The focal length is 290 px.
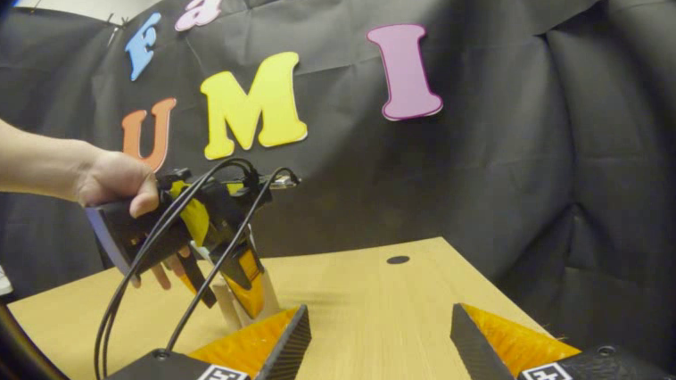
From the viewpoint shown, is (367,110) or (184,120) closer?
(367,110)

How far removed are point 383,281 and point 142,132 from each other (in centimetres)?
110.2

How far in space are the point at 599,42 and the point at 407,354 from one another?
817 mm

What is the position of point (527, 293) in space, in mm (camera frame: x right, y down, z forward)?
(555, 368, 666)

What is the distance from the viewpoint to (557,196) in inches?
23.14

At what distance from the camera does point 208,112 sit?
0.869 m

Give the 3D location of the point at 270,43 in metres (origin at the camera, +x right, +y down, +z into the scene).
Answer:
(-0.248, -0.552, 0.826)

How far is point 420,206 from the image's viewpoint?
2.430 ft

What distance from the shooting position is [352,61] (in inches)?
29.43

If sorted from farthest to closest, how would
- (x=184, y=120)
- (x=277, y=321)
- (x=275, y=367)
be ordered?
(x=184, y=120) → (x=277, y=321) → (x=275, y=367)

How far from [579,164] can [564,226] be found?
202 mm

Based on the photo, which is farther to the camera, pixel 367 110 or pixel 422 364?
pixel 367 110

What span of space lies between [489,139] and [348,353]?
645 mm

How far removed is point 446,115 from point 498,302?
0.539 metres

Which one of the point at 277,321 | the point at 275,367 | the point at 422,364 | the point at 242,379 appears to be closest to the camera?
the point at 242,379

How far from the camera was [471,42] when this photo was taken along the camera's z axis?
0.631 m

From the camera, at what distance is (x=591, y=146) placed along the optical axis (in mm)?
478

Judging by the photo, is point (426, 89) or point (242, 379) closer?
point (242, 379)

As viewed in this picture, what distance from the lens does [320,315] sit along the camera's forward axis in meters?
0.440

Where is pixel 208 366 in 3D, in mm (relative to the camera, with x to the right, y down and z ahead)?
(-51, 72, 77)

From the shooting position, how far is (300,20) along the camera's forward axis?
2.622 feet

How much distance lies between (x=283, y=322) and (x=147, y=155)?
111.5cm

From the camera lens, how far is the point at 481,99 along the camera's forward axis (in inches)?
25.54
